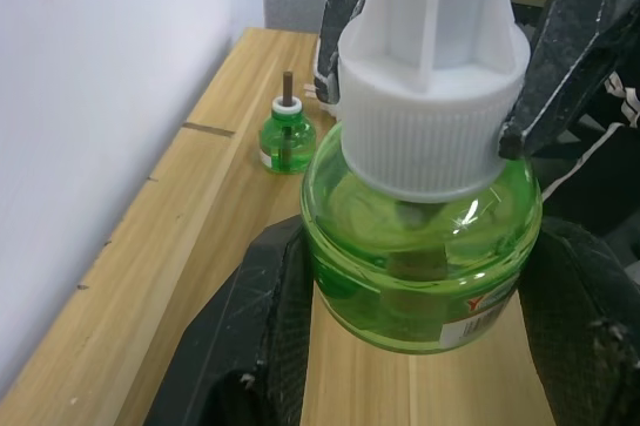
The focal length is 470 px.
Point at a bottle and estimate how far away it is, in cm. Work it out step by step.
Location: (287, 134)
Edge pixels: (287, 72), (287, 173)
Size in pixels = 173 - 72 = 101 px
Real size ≈ 7.6 cm
Depth = focal length * real size / size in pixels = 470 * 7.6 / 101 = 35.4 cm
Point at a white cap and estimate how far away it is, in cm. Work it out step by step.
Location: (436, 54)
Edge pixels: (339, 53), (529, 53)
Size in pixels = 529 - 339 = 190 px
Real size ≈ 2.4 cm
Depth = focal length * real size / size in pixels = 470 * 2.4 / 190 = 5.9 cm
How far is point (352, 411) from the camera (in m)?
0.22
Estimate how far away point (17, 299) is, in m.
0.23
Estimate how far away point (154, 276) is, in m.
0.27
